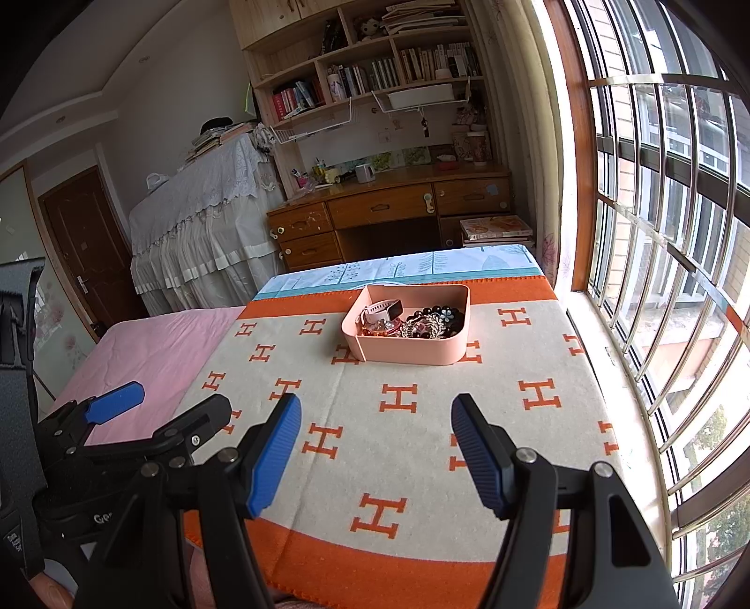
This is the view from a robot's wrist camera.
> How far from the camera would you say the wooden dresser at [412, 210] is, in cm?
118.6 centimetres
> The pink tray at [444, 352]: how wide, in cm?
18.6 centimetres
